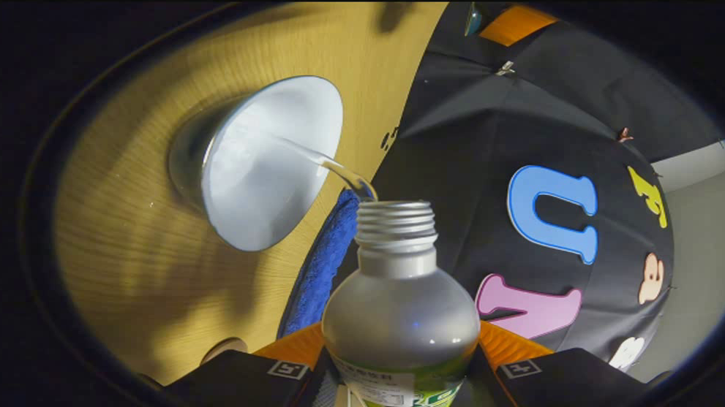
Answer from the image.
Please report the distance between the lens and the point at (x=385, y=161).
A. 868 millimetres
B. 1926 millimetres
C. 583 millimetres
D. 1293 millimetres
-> C.
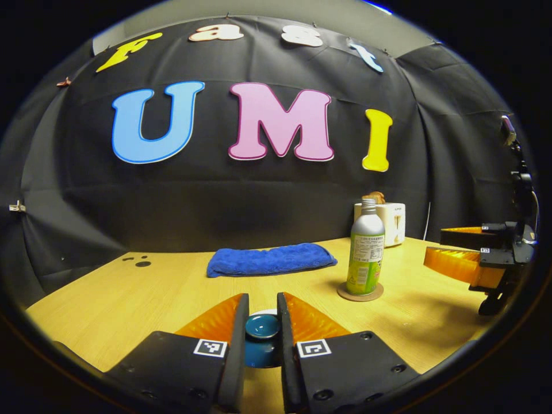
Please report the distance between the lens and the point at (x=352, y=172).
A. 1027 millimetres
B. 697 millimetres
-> B.
